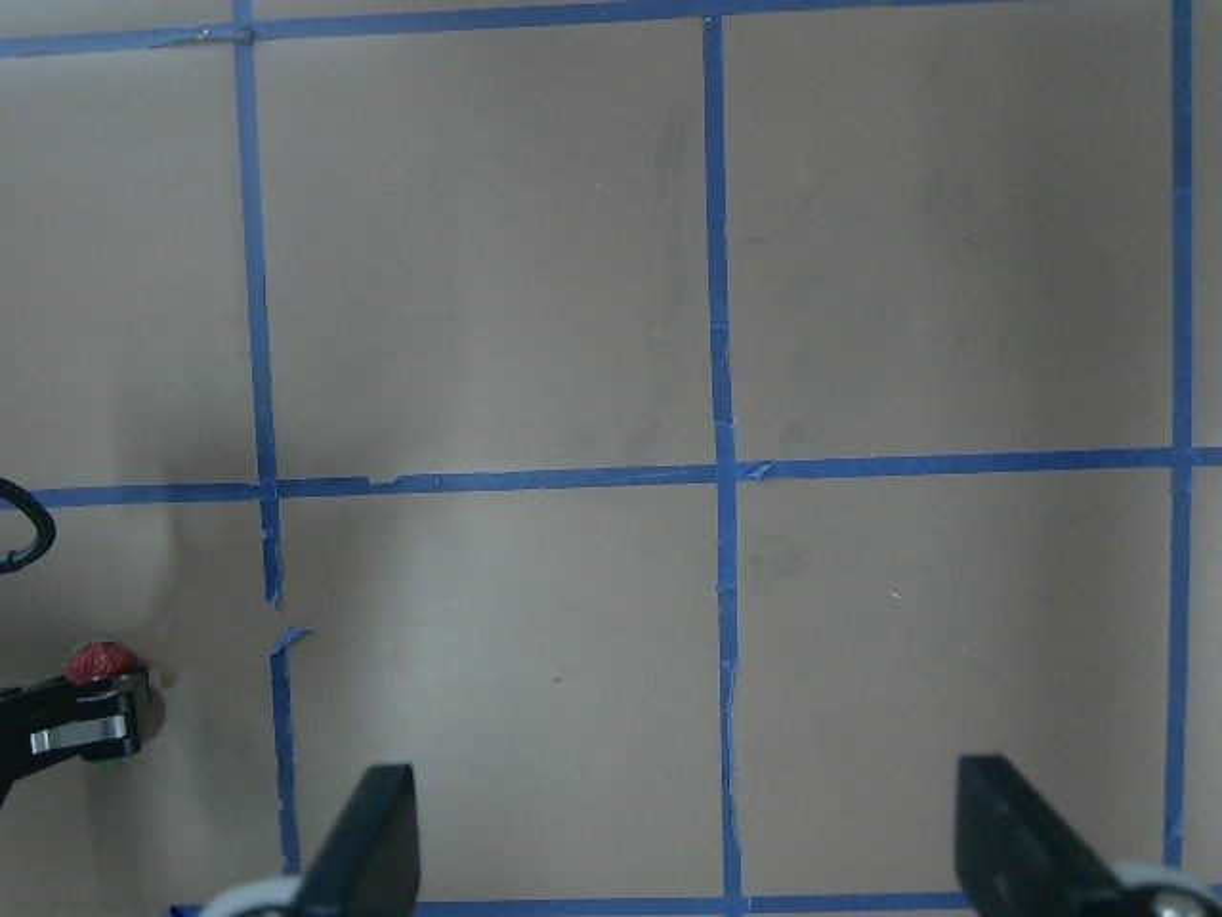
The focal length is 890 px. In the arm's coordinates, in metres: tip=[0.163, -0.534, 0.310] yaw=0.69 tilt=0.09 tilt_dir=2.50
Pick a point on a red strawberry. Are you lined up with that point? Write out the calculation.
Red strawberry: at (100, 660)
Going straight down, the gripper lands at: (657, 562)
Gap right in the image: about -0.290 m
Gap up in the image: about -0.042 m
Image right, in the arm's axes = (cos(yaw), sin(yaw)) = (cos(0.69), sin(0.69)) = (0.771, 0.637)
Image up, in the arm's axes = (-sin(yaw), cos(yaw)) = (-0.637, 0.771)
Move = gap right * image right + gap up * image up = -0.290 * (0.771, 0.637) + (-0.042) * (-0.637, 0.771) = (-0.197, -0.217) m
New position = tip + move = (0.163, -0.534) + (-0.197, -0.217) = (-0.034, -0.751) m
Distance to move = sqrt((-0.197)^2 + (-0.217)^2) = 0.293 m
Lined up (within 0.02 m)? 0.293 >= 0.02, so no
